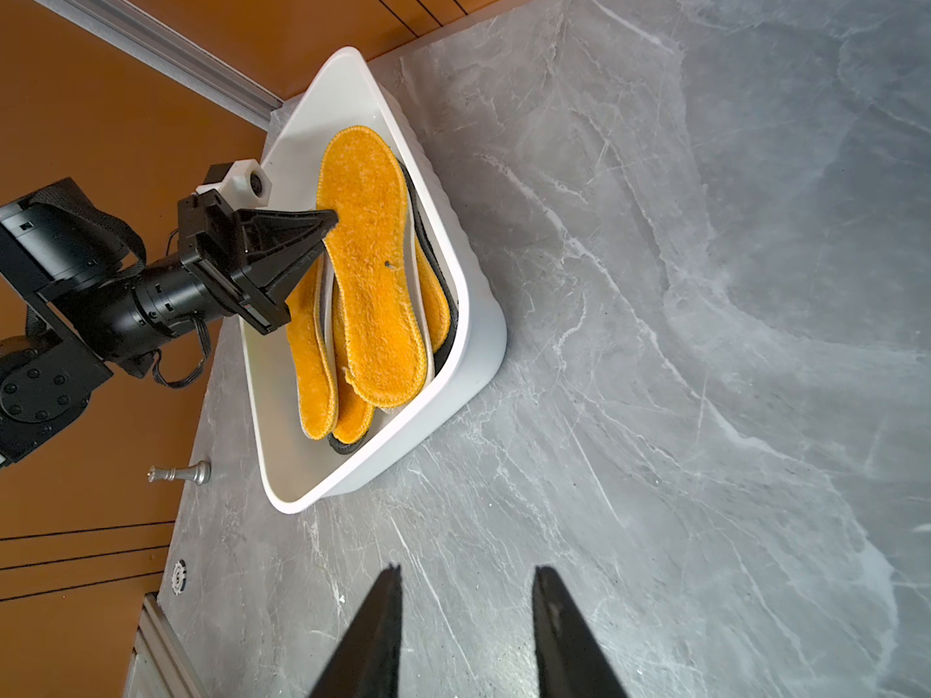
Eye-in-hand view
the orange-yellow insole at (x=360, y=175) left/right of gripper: Left
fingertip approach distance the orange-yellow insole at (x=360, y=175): 33 cm
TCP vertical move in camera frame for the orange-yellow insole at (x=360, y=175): Up
